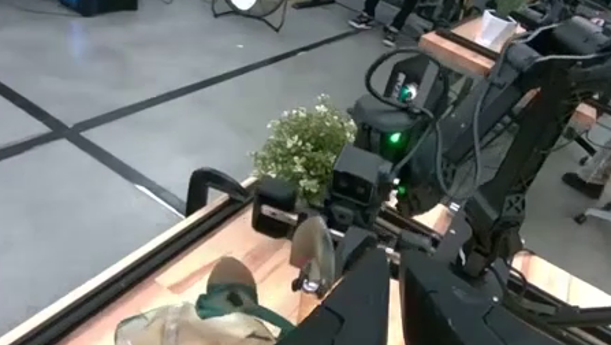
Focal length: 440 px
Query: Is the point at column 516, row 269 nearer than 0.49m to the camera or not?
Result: No.
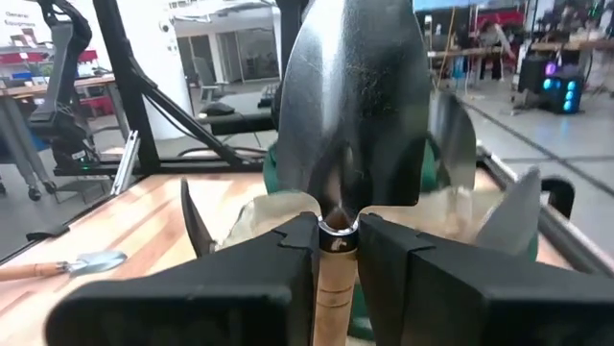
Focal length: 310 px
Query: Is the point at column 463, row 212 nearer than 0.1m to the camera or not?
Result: No.
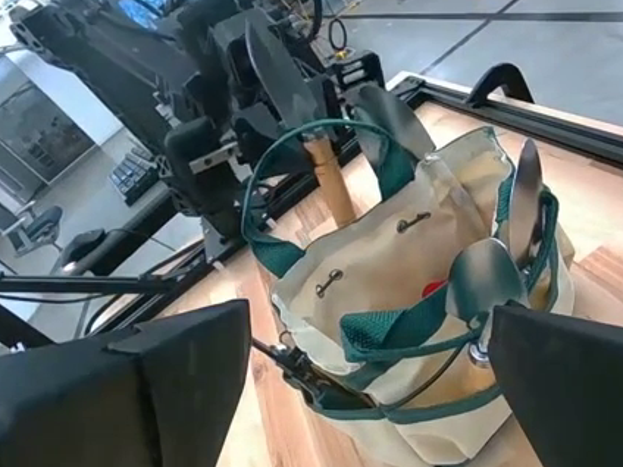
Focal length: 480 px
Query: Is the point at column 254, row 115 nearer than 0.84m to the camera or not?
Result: Yes.
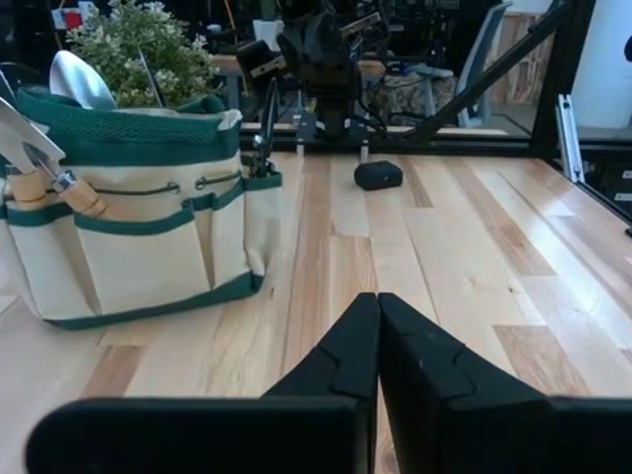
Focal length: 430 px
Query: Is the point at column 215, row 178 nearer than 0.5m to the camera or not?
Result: Yes.
